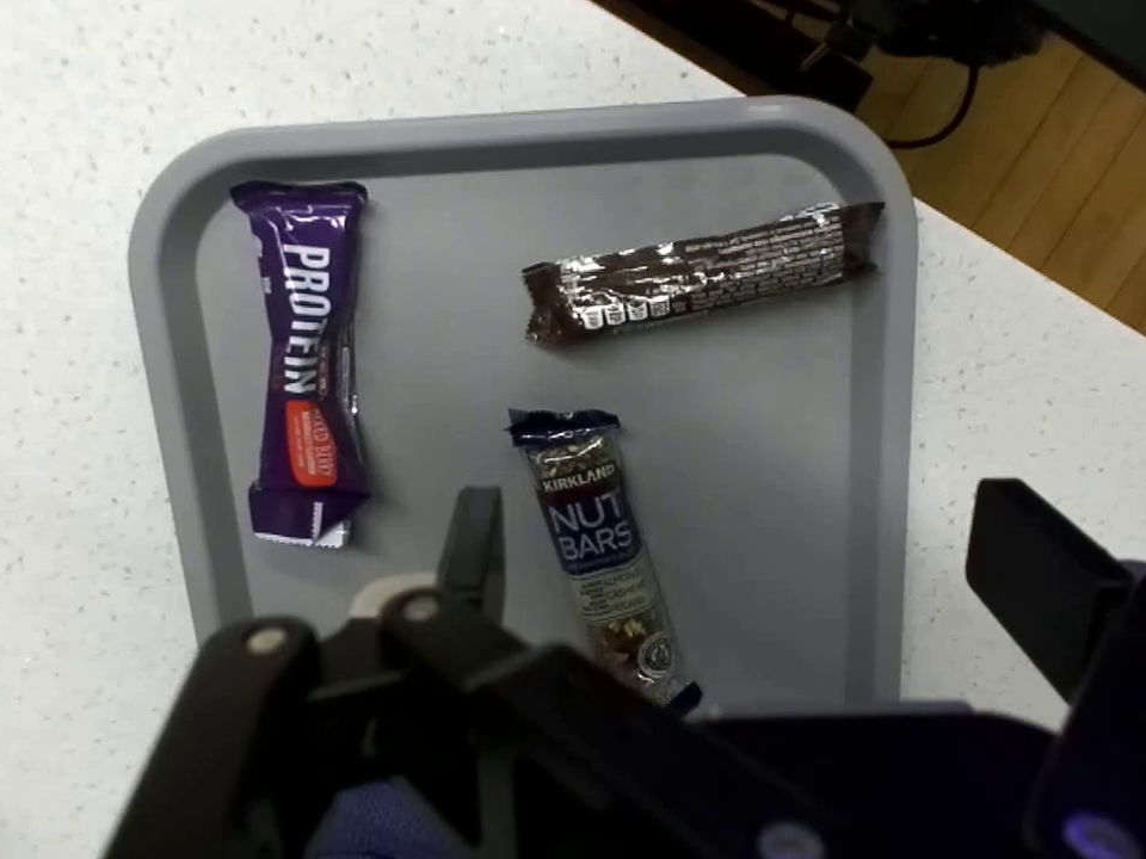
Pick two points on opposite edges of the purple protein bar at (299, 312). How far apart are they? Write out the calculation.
Actual span ≈ 14.3 cm
Opposite edges: (299, 185), (301, 544)
Span in pixels = √((301 - 299)² + (544 - 185)²) = 359 px
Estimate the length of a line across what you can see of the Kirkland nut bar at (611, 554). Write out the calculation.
Actual span ≈ 3.7 cm
Opposite edges: (564, 573), (646, 541)
Span in pixels = √((646 - 564)² + (573 - 541)²) = 88 px
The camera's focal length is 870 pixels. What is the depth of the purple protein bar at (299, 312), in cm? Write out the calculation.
Depth = focal length × actual span / span in pixels = 870 × 14.3 / 359 = 34.7 cm
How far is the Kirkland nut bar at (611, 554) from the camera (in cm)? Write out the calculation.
Depth = focal length × actual span / span in pixels = 870 × 3.7 / 88 = 36.6 cm
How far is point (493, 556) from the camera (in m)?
0.13
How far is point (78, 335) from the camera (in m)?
0.36
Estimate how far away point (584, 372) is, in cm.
36.4
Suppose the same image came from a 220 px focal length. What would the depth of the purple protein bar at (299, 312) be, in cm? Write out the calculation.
Depth = focal length × actual span / span in pixels = 220 × 14.3 / 359 = 8.8 cm
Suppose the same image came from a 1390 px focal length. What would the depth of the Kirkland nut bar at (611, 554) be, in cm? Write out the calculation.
Depth = focal length × actual span / span in pixels = 1390 × 3.7 / 88 = 58.4 cm
